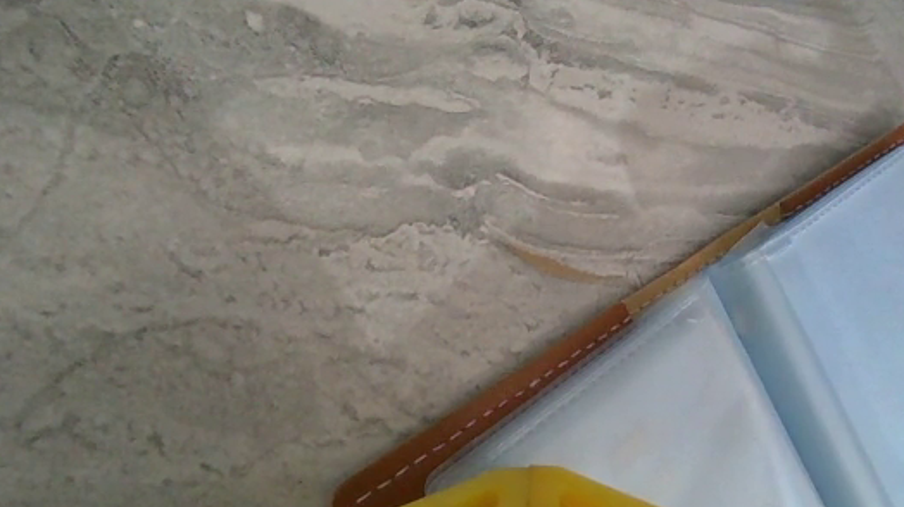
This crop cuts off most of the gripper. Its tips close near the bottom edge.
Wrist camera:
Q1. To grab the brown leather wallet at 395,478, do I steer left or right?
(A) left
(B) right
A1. A

